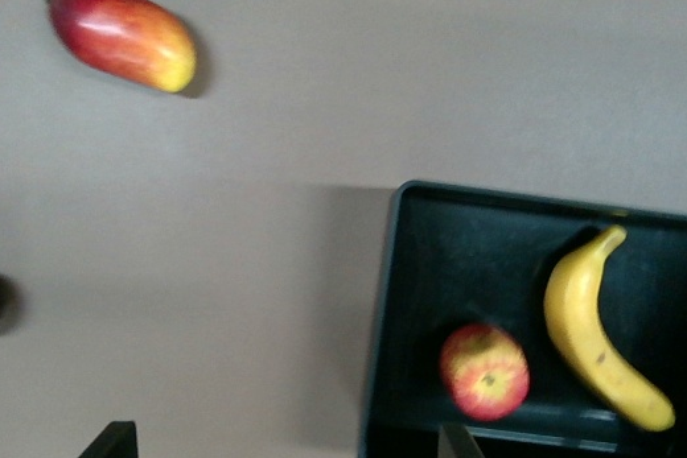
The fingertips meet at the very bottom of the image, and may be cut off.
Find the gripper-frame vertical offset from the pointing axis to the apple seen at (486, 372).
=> down: 5.0 cm
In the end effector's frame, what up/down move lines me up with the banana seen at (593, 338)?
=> down: 2.9 cm
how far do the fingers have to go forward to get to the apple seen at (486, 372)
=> about 23.8 cm
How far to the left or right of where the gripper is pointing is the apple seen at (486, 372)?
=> right: 14.2 cm
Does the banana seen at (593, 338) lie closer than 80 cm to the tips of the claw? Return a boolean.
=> true
